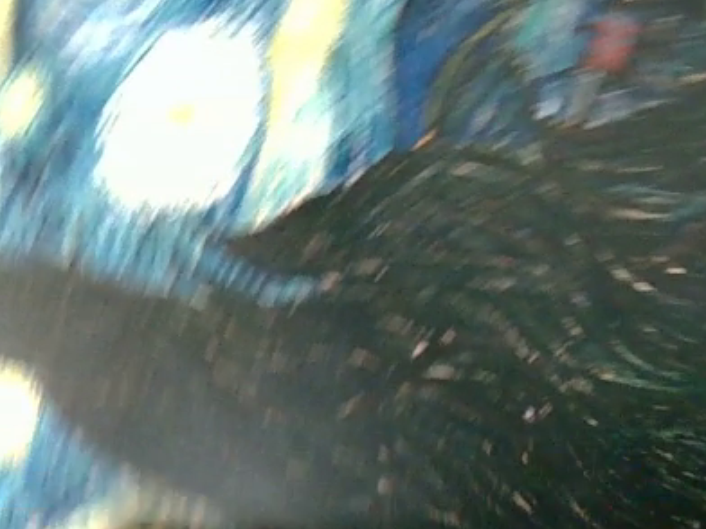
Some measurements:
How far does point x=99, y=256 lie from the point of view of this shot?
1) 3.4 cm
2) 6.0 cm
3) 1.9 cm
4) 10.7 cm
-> 4)
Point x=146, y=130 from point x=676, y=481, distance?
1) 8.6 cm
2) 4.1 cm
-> 1)
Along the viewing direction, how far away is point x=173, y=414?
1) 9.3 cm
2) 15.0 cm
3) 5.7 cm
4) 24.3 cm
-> 1)
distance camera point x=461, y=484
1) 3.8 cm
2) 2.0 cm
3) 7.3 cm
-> 3)
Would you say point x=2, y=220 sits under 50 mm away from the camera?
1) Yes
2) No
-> 2)
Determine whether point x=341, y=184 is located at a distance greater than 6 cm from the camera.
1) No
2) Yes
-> 2)
